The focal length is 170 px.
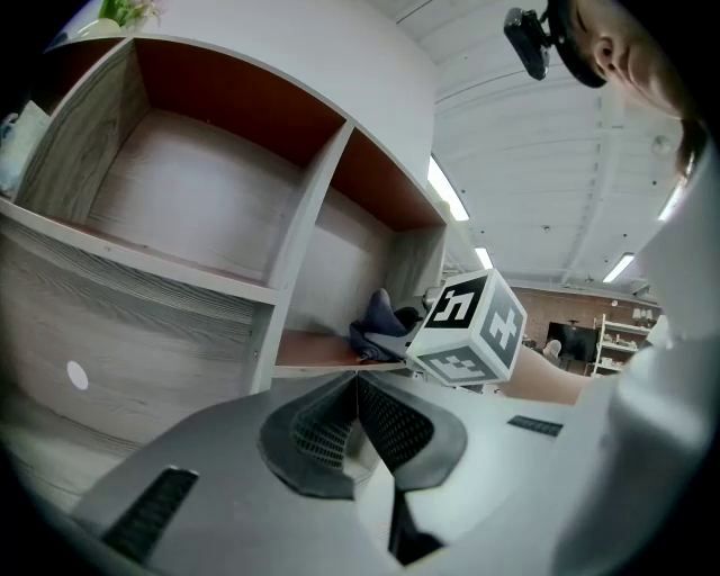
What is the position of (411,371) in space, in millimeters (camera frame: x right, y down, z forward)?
(100, 149, 278)

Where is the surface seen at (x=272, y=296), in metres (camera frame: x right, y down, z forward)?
(-0.066, 0.006, 0.127)

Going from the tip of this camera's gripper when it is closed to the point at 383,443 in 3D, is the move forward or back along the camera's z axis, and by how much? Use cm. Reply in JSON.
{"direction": "back", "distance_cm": 3.6}

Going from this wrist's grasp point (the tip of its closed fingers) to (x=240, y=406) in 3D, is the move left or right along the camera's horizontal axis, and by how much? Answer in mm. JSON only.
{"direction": "left", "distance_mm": 58}

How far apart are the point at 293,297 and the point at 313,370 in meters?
0.144

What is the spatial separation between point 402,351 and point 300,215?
18.0 centimetres

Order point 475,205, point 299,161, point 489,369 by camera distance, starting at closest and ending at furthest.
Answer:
point 489,369 < point 299,161 < point 475,205

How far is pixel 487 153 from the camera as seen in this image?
1.182 meters

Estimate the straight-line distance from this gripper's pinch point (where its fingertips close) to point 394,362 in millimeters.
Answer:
146

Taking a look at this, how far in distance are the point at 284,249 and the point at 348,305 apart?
0.656 ft

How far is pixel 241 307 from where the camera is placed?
0.688 feet

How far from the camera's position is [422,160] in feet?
1.489

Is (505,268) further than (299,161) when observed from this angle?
Yes

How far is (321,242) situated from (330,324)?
0.502ft

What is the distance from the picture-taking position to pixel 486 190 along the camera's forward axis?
165.8cm

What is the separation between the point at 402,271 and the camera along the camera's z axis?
36.0 cm

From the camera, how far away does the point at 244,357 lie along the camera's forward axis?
0.213 meters

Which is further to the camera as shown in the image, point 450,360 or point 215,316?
point 215,316

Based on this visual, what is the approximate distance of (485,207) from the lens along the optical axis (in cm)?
193.8

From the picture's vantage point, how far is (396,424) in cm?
6.8

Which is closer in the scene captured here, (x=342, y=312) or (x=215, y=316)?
(x=215, y=316)

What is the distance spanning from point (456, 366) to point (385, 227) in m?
0.332

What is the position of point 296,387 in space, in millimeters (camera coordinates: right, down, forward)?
(-32, 54, 82)

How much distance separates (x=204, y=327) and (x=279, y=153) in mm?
283

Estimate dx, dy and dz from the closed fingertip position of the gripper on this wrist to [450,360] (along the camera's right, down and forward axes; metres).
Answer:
(0.065, 0.002, 0.004)

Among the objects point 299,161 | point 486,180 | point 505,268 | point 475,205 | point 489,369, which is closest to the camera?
point 489,369

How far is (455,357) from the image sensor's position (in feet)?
0.358
